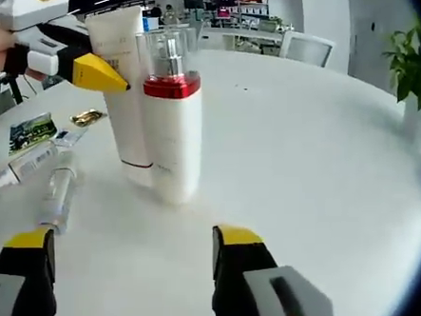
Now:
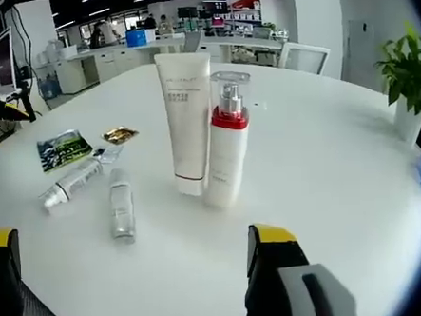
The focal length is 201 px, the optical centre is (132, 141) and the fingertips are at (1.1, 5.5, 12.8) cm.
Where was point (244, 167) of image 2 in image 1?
[204, 153]
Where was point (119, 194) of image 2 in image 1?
[57, 178]
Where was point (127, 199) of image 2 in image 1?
[62, 185]
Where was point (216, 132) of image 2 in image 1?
[151, 104]
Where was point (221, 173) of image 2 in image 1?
[166, 158]
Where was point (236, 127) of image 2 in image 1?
[176, 95]
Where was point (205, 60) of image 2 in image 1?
[136, 14]
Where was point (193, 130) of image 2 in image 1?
[129, 105]
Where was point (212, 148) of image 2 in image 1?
[151, 125]
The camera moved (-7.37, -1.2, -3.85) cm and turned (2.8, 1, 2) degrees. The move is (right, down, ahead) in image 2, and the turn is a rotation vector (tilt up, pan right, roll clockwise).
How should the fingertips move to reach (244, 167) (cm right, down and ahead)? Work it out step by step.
Match in image 1: (204, 153)
Lens distortion: too large to triangulate
Depth: about 28.8 cm
Right of the camera: about 18.2 cm
Down from the camera: about 4.1 cm
From the fingertips = (right, down, depth) - fingertips = (18.2, 4.1, 28.8) - (1.1, 5.5, 12.8) = (17.1, -1.4, 16.0) cm
Between the fingers? no
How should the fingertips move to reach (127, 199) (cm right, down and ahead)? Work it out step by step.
Match in image 1: (62, 185)
Lens distortion: small
With the camera's turn undone = (62, 185) rotated by (-2.8, -1, -2) degrees = (59, 198)
Disparity in x = 59 - 127 = -68 px
Pixels from centre = 59 - 132 = -73 px
Depth = (focal length * move right - pixels from centre * move ahead) / disparity = (201 * (-7.37) - (-73) * (-3.85)) / (-68) = (-1481.37 - 281.05) / (-68) = -1762.42 / (-68) = 25.9 cm
Right of the camera: about -0.7 cm
Down from the camera: about 7.8 cm
From the fingertips = (right, down, depth) - fingertips = (-0.7, 7.8, 25.9) - (1.1, 5.5, 12.8) = (-1.8, 2.3, 13.1) cm
Between the fingers? no
